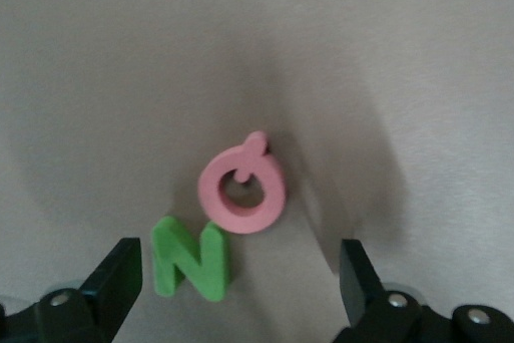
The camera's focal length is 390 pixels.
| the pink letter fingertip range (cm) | 3.7 |
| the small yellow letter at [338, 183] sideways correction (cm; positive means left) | Not in view |
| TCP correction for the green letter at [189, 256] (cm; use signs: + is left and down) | (+1.9, -0.9) |
